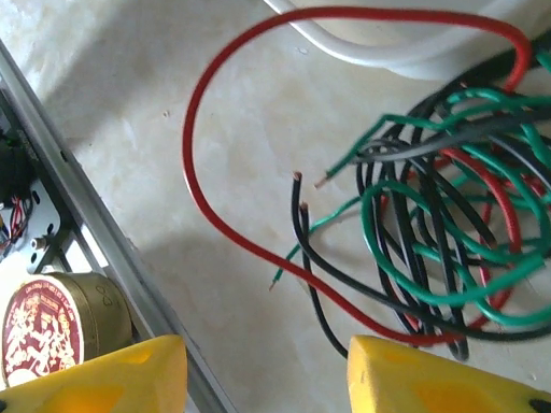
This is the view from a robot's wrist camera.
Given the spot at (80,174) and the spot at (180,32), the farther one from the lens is the spot at (80,174).
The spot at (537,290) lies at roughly 16.6cm from the camera.
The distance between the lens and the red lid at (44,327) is 27.9cm.
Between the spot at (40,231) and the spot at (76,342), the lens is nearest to the spot at (76,342).
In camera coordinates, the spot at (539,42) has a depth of 16.4cm.
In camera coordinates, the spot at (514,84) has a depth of 15.9cm.
